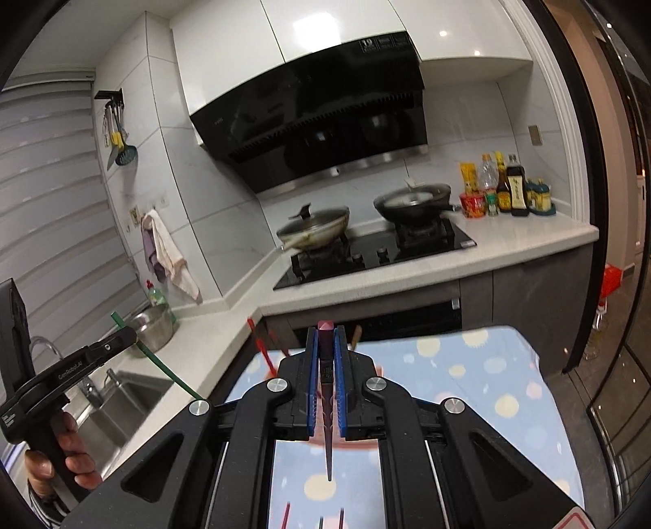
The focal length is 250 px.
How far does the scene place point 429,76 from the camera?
88.3cm

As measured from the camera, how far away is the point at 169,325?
823mm

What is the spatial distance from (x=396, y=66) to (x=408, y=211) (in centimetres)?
54.4

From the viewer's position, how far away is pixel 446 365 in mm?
443

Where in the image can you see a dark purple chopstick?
(326,366)

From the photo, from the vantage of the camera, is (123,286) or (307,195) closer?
(123,286)

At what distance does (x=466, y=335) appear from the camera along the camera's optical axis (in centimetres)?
48.1

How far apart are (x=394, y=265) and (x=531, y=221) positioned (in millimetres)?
634

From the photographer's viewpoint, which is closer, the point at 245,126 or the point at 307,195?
the point at 245,126

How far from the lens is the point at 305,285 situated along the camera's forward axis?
2.937ft

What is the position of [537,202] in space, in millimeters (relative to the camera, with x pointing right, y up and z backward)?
(904, 304, -771)

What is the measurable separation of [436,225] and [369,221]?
0.406 m

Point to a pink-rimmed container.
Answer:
(358,444)

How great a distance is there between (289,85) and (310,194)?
2.007 feet

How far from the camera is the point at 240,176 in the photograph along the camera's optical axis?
112.1 cm

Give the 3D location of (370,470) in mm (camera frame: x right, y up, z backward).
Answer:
(67, -303, -297)

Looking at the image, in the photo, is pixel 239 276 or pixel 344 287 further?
pixel 239 276

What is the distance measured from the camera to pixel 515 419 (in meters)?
0.268

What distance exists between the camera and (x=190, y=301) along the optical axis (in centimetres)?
93.4
